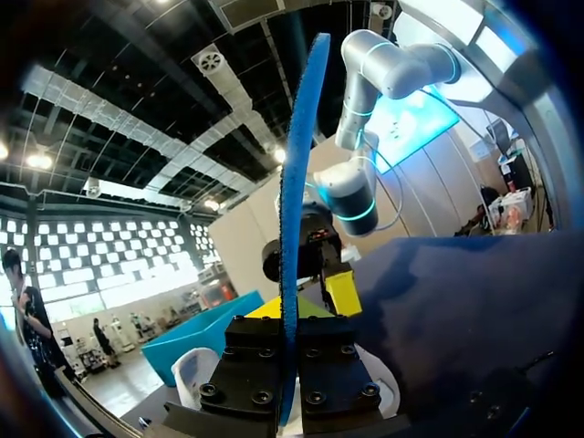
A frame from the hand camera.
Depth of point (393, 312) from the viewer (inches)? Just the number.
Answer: 12.2
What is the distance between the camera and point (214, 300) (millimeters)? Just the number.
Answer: 3852
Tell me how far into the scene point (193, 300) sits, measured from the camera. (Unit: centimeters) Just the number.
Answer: 623.1
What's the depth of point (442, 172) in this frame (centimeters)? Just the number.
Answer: 177.6
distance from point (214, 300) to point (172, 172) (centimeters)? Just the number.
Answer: 444.9
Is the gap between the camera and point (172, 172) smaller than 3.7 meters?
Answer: no
